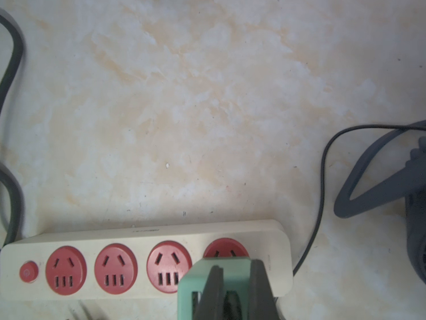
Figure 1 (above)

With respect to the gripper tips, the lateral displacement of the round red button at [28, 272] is 0.156 metres left.
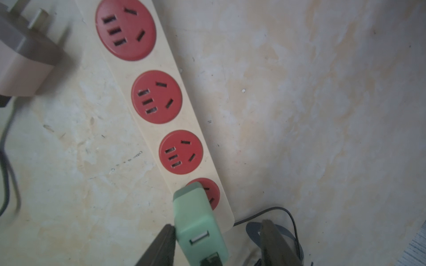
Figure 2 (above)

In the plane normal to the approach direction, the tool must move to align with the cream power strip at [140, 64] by 0.052 metres left and 0.086 metres up.
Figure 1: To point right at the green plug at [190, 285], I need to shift 0.016 metres left and 0.000 metres down.
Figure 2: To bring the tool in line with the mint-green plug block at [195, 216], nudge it left.
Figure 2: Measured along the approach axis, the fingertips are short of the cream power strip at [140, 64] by 0.056 metres.
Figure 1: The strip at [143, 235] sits 0.080 metres from the gripper's fingertips.
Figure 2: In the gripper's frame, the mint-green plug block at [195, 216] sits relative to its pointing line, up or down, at 0.007 metres up.
